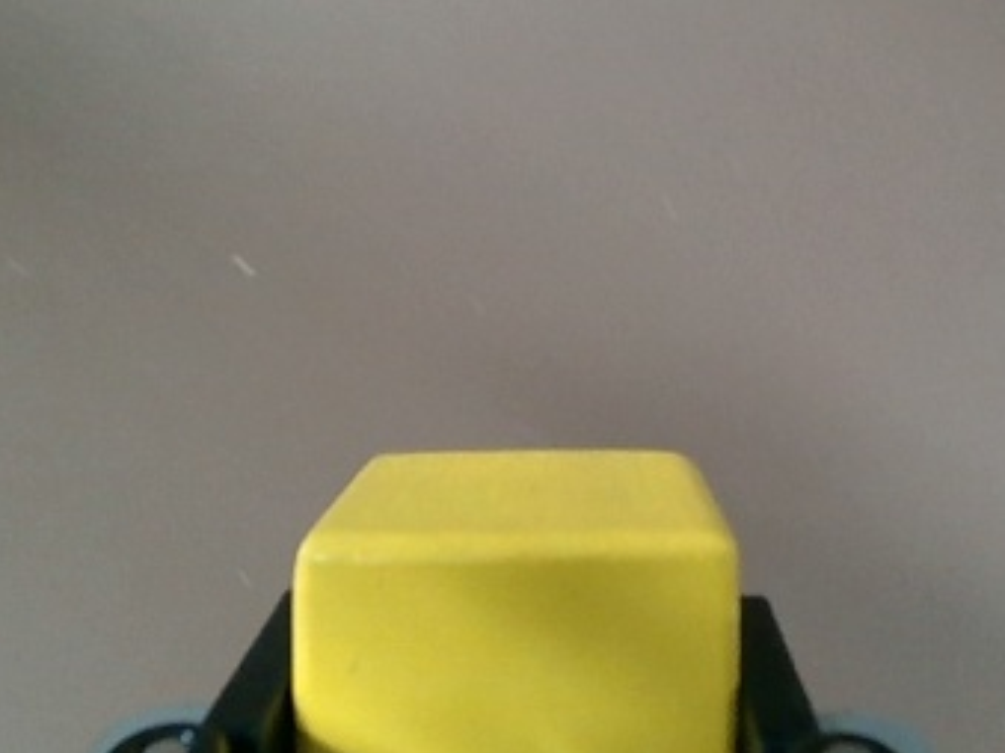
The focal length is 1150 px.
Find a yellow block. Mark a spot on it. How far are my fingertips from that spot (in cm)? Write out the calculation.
Where the fingertips would meet: at (536, 656), depth ~ 16.4 cm
Yellow block: at (517, 618), depth ~ 13.4 cm
Forward = object depth - fingertip depth = 13.4 - 16.4 = -3.0 cm
Right of the fingertips ~ 0.0 cm
Down from the fingertips ~ -1.5 cm
Total distance = sqrt(forward**2 + right**2 + down**2) = sqrt((-3.0)**2 + 0.0**2 + (-1.5)**2) = 3.4 cm
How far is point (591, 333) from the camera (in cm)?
51.2
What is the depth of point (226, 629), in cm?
53.2
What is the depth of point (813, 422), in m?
0.52
